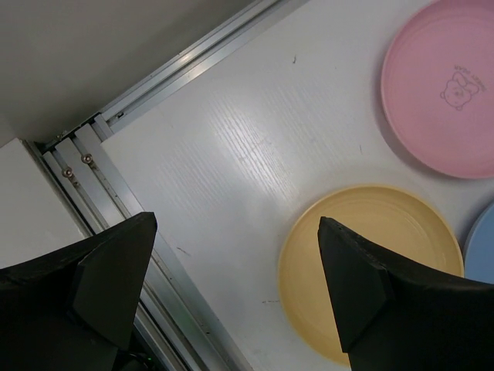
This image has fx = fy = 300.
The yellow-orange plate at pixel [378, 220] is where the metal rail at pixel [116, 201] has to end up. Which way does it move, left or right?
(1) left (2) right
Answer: 2
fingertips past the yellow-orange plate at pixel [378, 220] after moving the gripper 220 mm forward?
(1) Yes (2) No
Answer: 1
